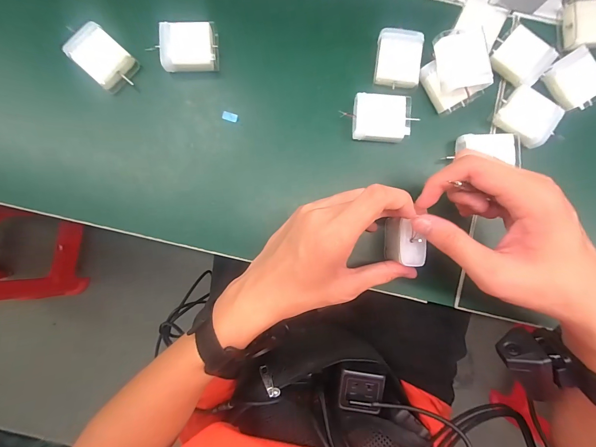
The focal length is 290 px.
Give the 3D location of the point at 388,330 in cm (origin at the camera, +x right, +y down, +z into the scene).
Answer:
(12.4, 14.7, 39.5)

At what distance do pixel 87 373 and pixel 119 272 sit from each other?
42.1 cm

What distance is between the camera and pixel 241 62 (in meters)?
0.282

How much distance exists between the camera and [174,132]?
0.921 feet

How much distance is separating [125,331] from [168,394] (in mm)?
1070

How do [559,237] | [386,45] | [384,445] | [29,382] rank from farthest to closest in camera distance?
[29,382]
[384,445]
[386,45]
[559,237]

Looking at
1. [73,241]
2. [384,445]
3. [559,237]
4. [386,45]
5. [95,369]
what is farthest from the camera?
[95,369]

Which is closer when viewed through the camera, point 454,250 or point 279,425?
point 454,250

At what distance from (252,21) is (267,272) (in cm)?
24.4

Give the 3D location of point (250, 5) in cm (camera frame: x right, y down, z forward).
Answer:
(-4.7, -21.5, 28.2)

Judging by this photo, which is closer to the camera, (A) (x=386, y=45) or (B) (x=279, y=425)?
(A) (x=386, y=45)

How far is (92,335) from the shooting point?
1.067m

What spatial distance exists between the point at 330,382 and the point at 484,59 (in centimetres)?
39.3

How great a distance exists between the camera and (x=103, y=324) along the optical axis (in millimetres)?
1073

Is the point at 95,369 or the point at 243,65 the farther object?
the point at 95,369

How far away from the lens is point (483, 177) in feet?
0.628

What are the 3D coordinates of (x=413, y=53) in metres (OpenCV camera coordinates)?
(0.109, -0.161, 0.270)

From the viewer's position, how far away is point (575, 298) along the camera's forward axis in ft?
0.602

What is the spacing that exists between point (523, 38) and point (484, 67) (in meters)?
0.061

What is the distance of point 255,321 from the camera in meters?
0.230

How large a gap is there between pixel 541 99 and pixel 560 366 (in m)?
0.233

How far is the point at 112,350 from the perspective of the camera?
1110mm

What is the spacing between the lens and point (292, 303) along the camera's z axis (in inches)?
8.83
